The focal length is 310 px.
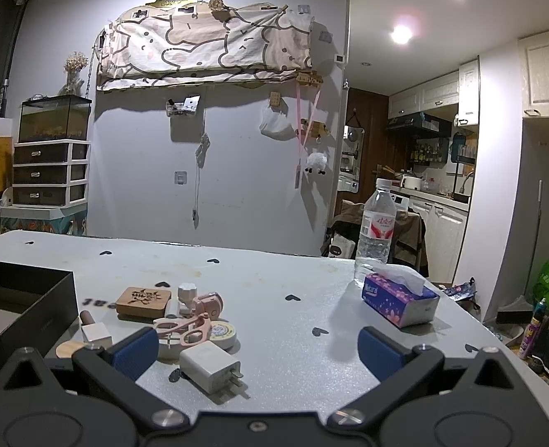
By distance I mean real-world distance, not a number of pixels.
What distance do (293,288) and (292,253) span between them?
0.807 m

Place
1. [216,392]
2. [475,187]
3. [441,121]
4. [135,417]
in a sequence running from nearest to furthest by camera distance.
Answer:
[135,417] < [216,392] < [475,187] < [441,121]

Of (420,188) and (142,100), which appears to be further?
(420,188)

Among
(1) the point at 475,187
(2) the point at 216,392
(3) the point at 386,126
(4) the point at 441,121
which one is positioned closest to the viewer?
(2) the point at 216,392

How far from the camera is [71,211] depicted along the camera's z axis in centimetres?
112.9

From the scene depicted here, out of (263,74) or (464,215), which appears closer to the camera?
(263,74)

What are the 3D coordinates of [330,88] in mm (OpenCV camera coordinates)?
(245, -590, 1246)

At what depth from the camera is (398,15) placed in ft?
4.701

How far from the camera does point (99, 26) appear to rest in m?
1.107

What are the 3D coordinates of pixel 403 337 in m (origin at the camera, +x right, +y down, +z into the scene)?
(0.201, 0.170, 0.422)

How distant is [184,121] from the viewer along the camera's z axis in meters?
1.250

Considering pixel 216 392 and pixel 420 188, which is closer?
pixel 216 392

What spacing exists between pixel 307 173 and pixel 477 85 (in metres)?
1.515

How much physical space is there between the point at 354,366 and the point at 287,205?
1034mm

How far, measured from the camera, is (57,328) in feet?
0.971

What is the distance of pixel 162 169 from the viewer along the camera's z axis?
1.288 meters

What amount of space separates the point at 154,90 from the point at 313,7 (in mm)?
819

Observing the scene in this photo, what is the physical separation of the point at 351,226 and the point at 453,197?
123.2 cm

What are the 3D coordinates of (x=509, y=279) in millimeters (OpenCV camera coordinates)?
(1375, 285, 1394)

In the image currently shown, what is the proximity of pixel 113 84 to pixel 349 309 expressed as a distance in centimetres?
132.0

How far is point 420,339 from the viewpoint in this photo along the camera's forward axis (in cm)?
41.7

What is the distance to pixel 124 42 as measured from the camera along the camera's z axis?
1118 mm

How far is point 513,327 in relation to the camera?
135.6 cm
